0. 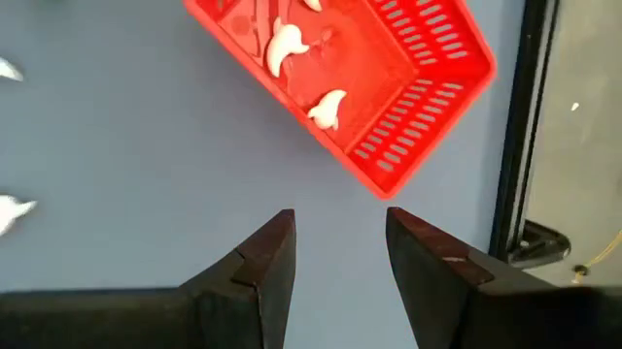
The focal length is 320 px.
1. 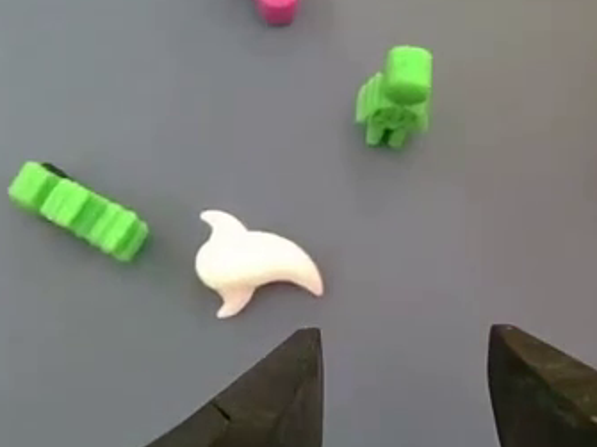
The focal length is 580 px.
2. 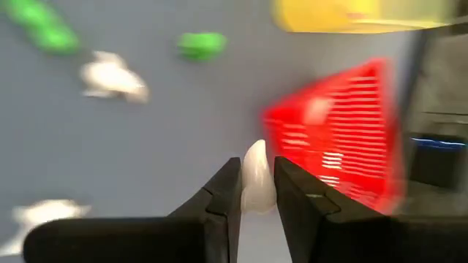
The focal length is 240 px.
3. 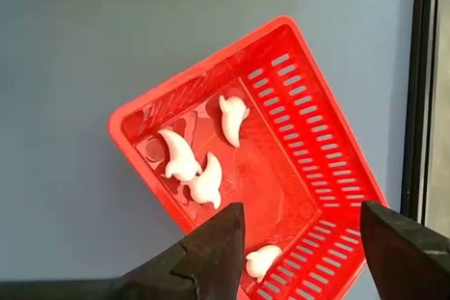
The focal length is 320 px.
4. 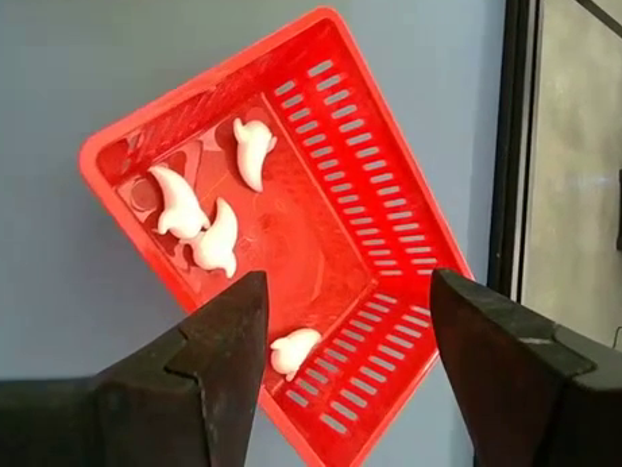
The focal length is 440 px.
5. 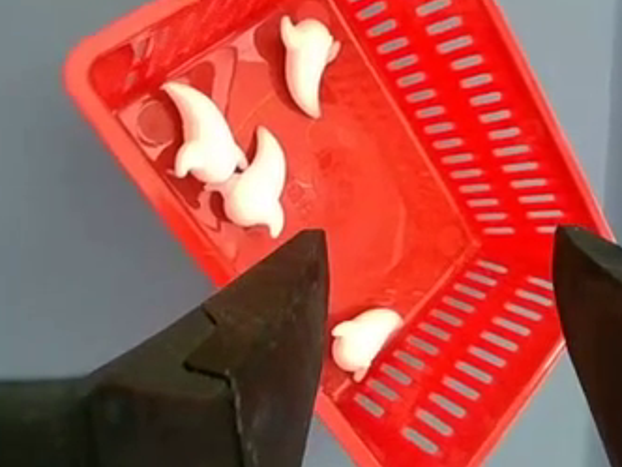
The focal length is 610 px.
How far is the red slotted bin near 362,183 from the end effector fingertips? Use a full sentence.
Measured from the fingertips, the red slotted bin near 362,183 is 4.4 inches away.

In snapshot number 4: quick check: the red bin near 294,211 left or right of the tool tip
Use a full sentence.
To reach the red bin near 294,211, the hand has to go left.

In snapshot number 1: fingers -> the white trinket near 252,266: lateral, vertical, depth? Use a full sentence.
Reaching the white trinket near 252,266 means the fingers travel 1.3 inches left, 0.2 inches up and 1.5 inches forward.

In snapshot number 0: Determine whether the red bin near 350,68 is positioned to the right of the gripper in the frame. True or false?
true

